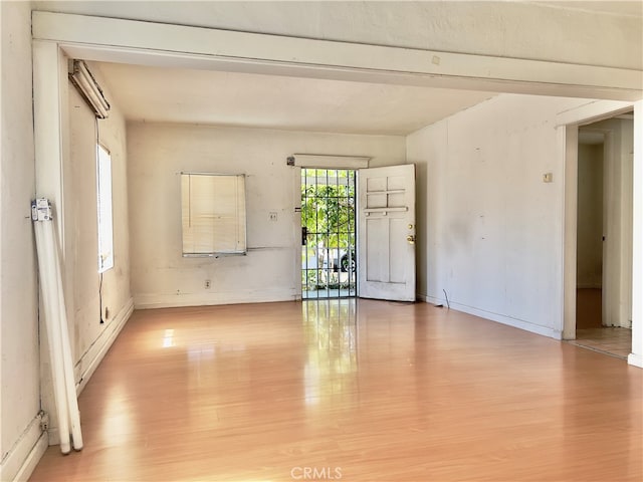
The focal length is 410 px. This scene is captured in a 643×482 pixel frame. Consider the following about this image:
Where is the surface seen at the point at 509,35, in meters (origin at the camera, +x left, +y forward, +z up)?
(-1.24, 2.71, 1.35)

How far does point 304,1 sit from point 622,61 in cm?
232

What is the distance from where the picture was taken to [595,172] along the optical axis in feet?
25.7

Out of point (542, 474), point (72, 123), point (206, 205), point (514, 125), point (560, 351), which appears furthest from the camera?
point (206, 205)

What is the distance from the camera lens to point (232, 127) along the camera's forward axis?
6.06 metres

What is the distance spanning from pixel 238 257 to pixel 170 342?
2.25 m

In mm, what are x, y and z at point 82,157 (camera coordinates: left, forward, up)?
(1831, 3160, 644)

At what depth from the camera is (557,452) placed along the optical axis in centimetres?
204

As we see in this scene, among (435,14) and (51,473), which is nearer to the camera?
(51,473)

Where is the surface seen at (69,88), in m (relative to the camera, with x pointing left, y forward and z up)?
(1.74, 2.85, 1.05)

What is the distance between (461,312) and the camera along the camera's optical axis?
5.44 m

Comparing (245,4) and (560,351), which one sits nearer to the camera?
(245,4)

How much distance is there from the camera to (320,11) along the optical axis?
2387mm

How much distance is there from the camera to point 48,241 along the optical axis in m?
2.03

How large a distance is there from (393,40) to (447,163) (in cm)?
348

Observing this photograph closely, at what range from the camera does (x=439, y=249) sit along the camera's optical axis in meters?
5.96

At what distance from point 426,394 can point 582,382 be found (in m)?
1.20

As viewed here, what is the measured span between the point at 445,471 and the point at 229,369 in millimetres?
1913

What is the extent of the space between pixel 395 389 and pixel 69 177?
2.42 meters

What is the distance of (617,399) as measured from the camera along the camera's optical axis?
267 centimetres

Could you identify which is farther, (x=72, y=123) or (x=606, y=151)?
(x=606, y=151)

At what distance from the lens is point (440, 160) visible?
19.3ft

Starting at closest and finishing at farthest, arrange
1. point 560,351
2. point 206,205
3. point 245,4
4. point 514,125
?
point 245,4 < point 560,351 < point 514,125 < point 206,205
